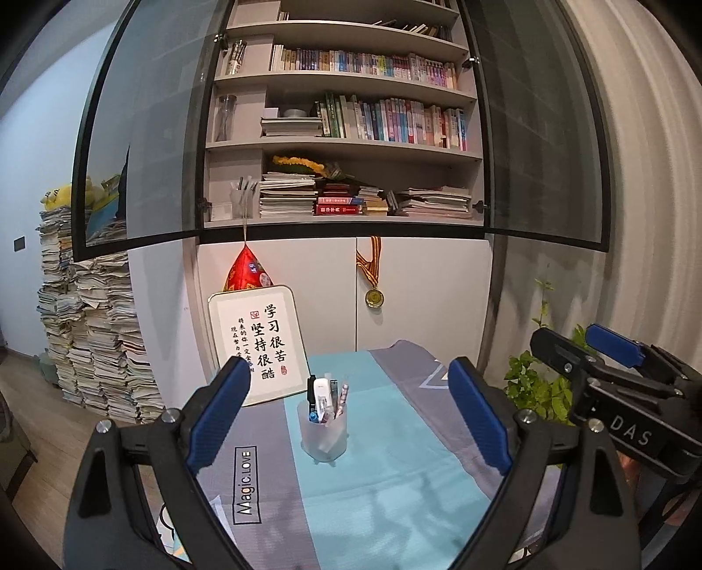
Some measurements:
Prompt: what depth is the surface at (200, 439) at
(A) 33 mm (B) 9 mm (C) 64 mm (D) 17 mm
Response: (C) 64 mm

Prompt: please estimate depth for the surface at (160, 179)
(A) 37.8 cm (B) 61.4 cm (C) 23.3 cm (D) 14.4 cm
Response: (B) 61.4 cm

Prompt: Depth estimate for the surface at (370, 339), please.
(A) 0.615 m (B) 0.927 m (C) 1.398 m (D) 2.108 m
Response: (B) 0.927 m

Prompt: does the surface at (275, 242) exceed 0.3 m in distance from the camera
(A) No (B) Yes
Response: (B) Yes

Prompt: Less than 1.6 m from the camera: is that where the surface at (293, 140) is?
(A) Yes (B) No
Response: (A) Yes

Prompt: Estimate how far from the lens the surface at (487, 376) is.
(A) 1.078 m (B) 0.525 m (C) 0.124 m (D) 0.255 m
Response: (A) 1.078 m

